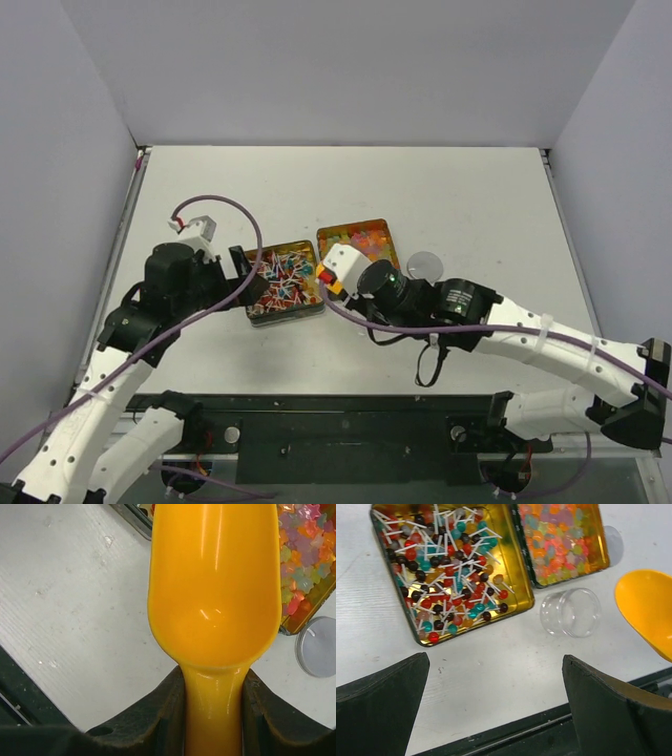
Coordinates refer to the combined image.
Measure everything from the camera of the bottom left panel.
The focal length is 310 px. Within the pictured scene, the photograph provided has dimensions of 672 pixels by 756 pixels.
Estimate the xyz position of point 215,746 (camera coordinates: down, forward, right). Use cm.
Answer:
(4.4, 11.5, 1.8)

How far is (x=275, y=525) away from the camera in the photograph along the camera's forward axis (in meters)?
0.139

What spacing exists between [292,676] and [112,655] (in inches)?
9.18

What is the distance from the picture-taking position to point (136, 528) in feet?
1.136

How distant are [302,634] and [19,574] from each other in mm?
331

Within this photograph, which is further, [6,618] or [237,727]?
[6,618]

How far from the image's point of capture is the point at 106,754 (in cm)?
4.5

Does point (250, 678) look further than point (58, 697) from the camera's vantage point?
No

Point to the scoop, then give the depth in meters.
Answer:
(212, 569), 0.140 meters

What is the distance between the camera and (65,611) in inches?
13.32

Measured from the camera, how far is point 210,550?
143 millimetres

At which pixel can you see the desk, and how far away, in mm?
[26, 591], 331 mm

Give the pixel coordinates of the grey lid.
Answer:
[323,646]

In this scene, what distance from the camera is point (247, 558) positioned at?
0.452ft

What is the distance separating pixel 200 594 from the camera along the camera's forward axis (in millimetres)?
137

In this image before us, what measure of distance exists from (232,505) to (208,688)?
88 mm

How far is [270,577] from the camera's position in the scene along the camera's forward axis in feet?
0.435

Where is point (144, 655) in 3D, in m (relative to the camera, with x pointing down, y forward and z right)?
(0.028, 0.356, -0.025)

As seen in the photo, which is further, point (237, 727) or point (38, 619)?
point (38, 619)

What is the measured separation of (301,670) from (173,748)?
349 millimetres
